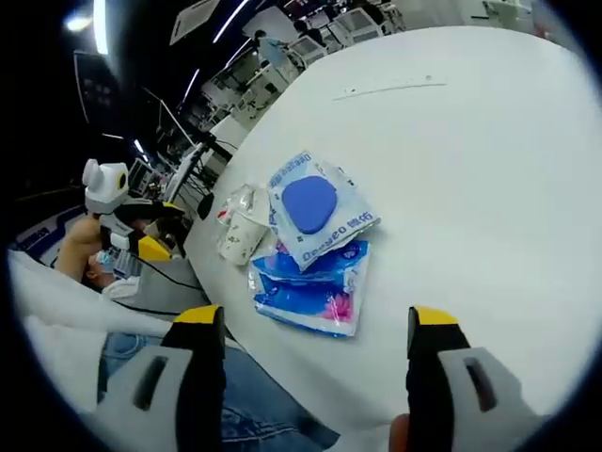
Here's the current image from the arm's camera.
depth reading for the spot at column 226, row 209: 37.5 centimetres.
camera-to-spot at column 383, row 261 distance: 19.9 centimetres.
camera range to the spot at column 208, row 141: 72.6 centimetres.
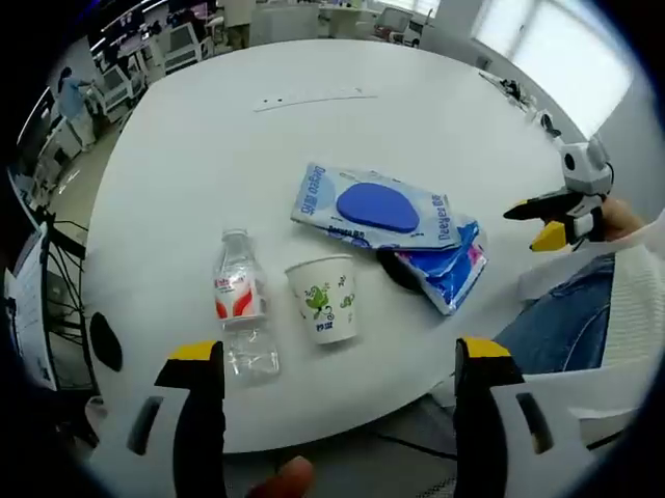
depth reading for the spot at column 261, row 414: 19.1 centimetres.
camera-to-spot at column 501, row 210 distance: 35.3 centimetres.
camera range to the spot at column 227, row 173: 30.8 centimetres.
